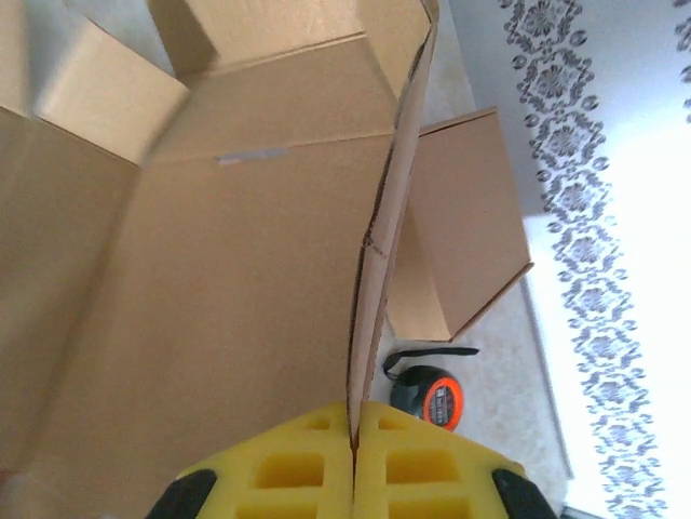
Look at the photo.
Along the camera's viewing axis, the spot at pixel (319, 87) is 172 millimeters out.
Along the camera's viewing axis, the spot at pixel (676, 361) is 438 millimeters out.
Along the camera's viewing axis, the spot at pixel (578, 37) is 390 millimeters out.
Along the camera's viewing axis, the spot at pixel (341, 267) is 135 millimeters out.
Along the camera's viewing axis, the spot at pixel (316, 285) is 137 millimeters out.
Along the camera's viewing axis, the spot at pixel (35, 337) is 179 millimeters out.
